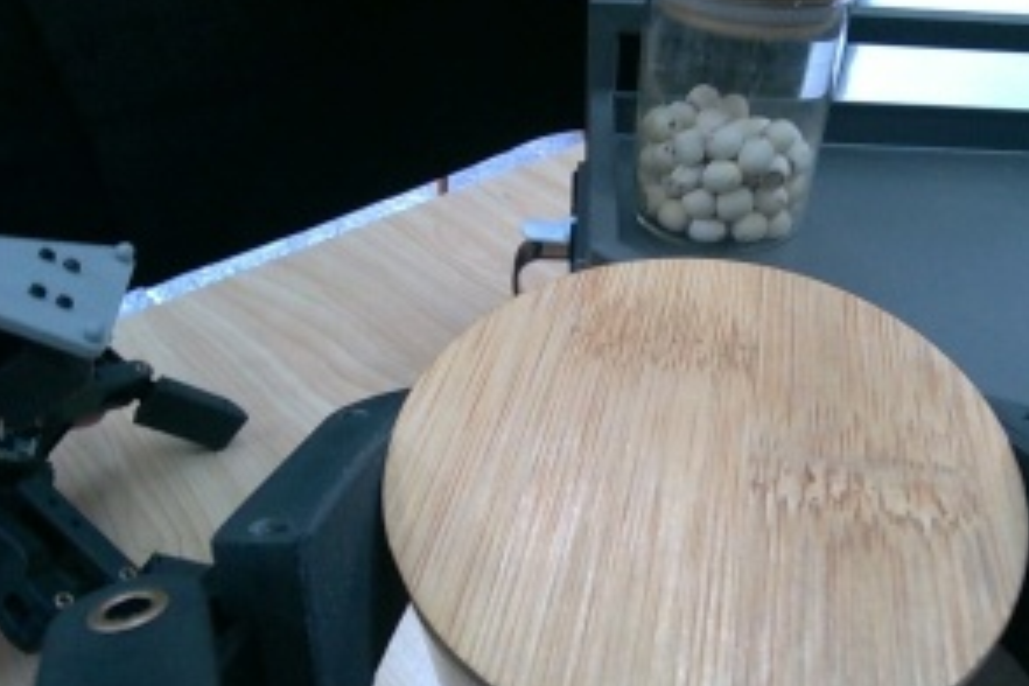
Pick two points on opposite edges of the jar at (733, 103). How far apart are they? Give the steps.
True span ≈ 5.8 cm
Endpoints: (639, 92), (823, 115)
Span in the image = √((823 − 639)² + (115 − 92)²) = 185 px
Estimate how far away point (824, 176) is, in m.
0.298
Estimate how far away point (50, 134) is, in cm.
93.6
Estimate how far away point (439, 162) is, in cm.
141.3
